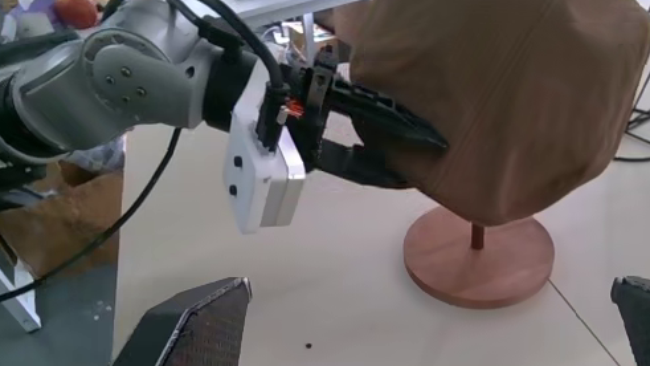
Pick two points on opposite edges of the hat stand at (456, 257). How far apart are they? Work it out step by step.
Actual size ≈ 13.5 cm
Edges: (404, 251), (551, 269)
Apparent size = sqrt((551 - 404)^2 + (269 - 251)^2) = 148 px
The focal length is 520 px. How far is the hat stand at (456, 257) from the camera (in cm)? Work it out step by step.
Depth = focal length * actual size / apparent size = 520 * 13.5 / 148 = 47.4 cm
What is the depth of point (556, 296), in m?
0.457
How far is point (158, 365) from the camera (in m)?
0.066
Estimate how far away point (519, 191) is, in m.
0.355
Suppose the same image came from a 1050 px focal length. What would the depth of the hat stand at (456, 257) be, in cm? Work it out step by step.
Depth = focal length * actual size / apparent size = 1050 * 13.5 / 148 = 95.8 cm
